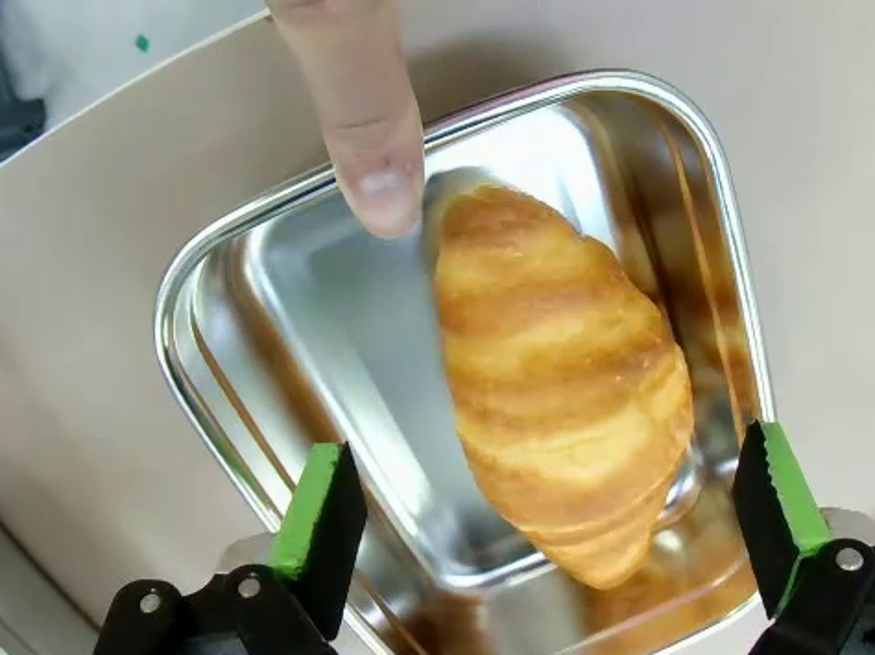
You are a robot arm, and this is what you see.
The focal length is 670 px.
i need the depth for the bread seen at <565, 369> Somewhere near 16 cm.
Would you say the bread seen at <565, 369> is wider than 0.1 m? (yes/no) No
